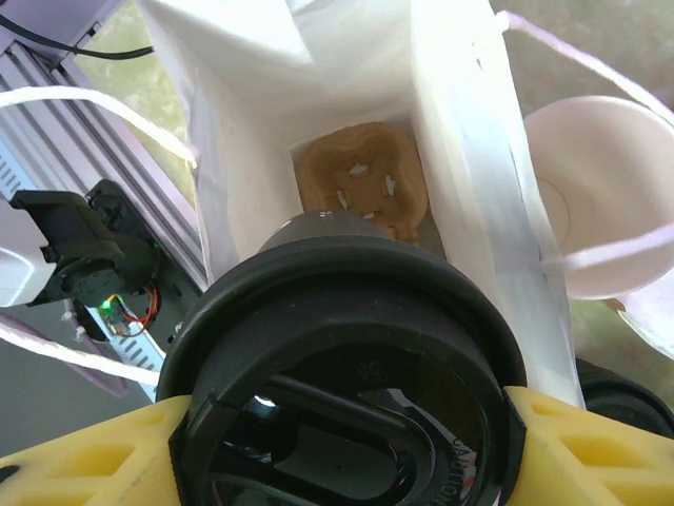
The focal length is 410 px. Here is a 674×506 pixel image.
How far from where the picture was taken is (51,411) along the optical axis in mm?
464

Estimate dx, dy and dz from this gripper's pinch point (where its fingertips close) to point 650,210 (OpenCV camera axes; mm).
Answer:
(140, -56, 92)

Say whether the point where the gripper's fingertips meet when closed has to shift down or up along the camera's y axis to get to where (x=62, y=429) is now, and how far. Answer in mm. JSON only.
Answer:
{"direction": "down", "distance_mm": 163}

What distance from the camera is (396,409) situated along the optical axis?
8.3 centimetres

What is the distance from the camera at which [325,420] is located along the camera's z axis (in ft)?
0.268

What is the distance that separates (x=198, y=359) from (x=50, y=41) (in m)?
0.595

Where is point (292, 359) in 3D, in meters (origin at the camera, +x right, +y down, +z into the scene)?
(-0.009, 0.019, 0.074)

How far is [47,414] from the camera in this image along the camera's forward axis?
1.524ft

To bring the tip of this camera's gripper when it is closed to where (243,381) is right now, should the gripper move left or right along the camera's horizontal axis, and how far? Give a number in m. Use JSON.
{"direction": "left", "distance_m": 0.019}

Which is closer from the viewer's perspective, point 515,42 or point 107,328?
point 515,42

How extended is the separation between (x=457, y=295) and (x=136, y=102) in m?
0.485

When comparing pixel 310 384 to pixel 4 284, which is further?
pixel 4 284

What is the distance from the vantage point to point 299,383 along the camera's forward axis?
0.258 ft

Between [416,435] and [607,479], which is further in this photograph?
[416,435]

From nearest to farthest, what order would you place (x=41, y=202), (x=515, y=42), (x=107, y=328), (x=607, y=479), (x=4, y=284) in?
(x=607, y=479), (x=4, y=284), (x=41, y=202), (x=515, y=42), (x=107, y=328)

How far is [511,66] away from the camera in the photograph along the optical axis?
38.5 cm

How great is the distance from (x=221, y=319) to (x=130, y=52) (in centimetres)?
49.4

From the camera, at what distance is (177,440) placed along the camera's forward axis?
0.077 m

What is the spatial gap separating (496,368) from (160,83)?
48.1cm

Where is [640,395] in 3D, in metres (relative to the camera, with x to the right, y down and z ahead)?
(0.203, 0.096, 0.274)

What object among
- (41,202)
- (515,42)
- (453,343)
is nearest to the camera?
(453,343)

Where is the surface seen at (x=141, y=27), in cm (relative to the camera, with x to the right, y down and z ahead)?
(-22.7, -25.8, 46.4)

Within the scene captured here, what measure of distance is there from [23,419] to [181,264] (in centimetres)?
26.8

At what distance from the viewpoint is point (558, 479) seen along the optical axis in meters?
0.065

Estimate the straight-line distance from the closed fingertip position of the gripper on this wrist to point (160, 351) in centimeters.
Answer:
40.1

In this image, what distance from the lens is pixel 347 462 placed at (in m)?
0.084

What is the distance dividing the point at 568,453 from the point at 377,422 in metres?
0.033
